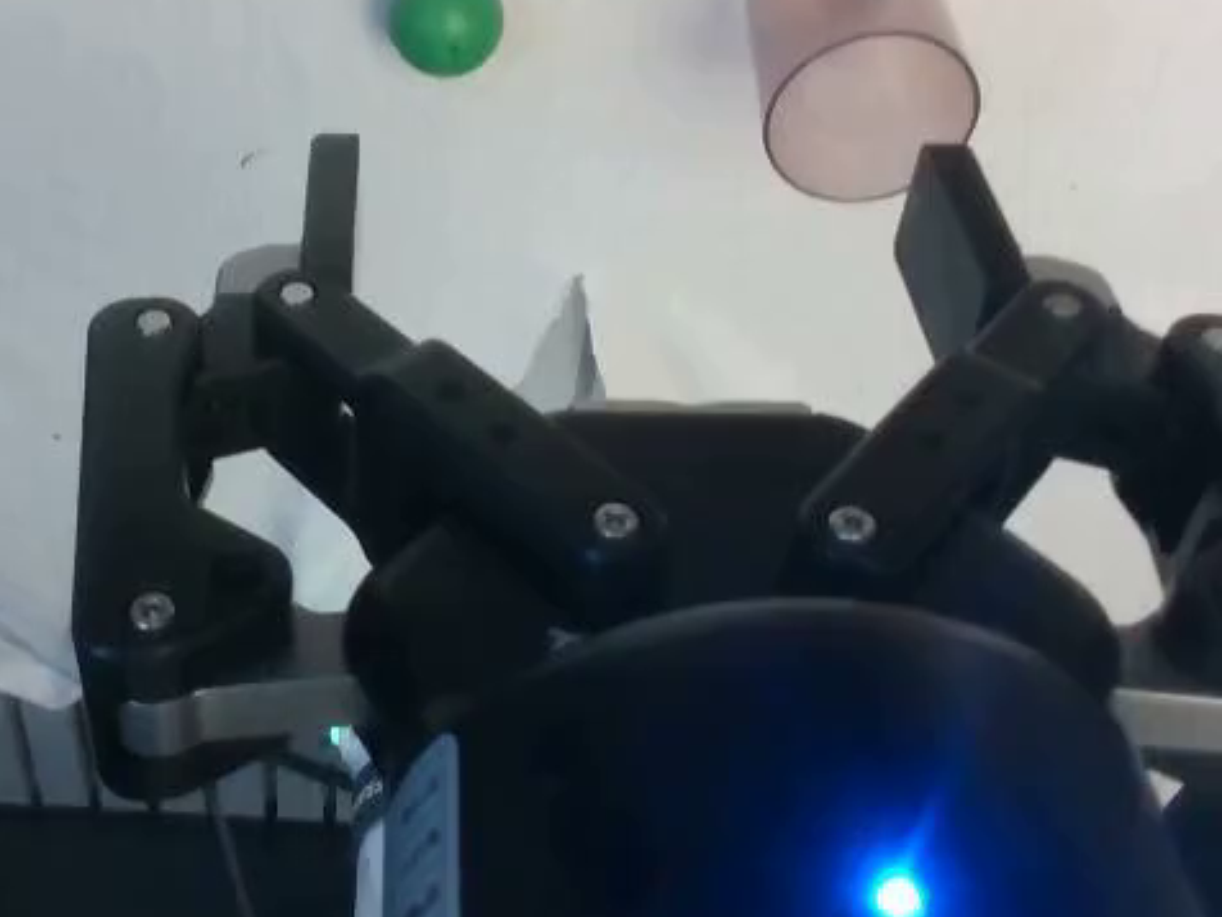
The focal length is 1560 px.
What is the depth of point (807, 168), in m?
0.534
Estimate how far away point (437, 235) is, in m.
0.685
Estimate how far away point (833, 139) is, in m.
0.526
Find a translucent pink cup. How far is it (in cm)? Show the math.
Position in the image: (858, 57)
Endpoints: (759, 86), (947, 10)
Size in pixels = √((947 - 759)² + (86 - 10)²) = 203 px
Physical size ≈ 6.5 cm
Distance = focal length × physical size / size in pixels = 1560 × 6.5 / 203 = 50.0 cm
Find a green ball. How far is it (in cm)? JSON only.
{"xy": [442, 14], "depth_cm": 56.8}
